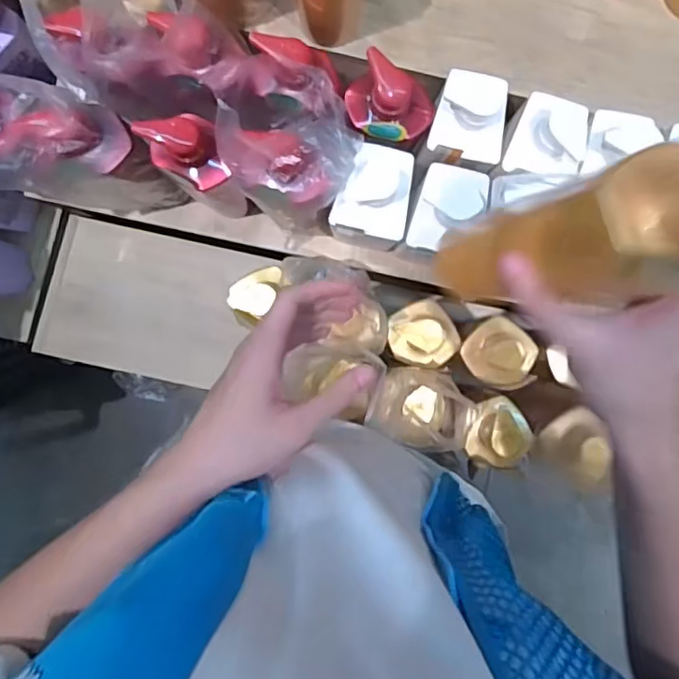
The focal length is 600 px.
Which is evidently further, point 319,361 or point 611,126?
point 319,361

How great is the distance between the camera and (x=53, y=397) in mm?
1586

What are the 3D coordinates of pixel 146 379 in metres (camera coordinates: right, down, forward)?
(-0.277, 0.047, 0.898)

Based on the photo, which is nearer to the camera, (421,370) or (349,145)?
(349,145)

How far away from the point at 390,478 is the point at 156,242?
1.743ft

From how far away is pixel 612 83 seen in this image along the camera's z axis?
58.6cm

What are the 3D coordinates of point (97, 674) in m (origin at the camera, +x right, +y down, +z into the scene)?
(-0.098, 0.132, 0.276)

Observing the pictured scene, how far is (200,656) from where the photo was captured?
277mm

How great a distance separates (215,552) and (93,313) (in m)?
0.611

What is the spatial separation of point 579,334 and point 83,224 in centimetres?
73.3

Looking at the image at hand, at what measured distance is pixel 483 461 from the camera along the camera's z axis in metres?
0.679

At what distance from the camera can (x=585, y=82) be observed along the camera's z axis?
585mm

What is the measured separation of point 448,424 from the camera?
2.142 feet

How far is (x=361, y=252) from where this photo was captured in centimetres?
73.6

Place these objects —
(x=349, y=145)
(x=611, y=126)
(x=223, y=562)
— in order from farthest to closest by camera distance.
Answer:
(x=611, y=126), (x=349, y=145), (x=223, y=562)

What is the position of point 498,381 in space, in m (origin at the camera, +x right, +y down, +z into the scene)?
(0.170, 0.038, 0.658)

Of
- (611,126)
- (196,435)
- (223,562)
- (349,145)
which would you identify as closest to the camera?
(223,562)

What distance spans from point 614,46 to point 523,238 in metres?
0.388

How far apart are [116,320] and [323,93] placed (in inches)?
20.30

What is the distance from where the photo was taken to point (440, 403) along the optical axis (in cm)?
66.9

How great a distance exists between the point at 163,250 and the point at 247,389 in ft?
1.650

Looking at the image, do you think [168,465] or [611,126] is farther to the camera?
[611,126]

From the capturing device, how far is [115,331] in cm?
87.7
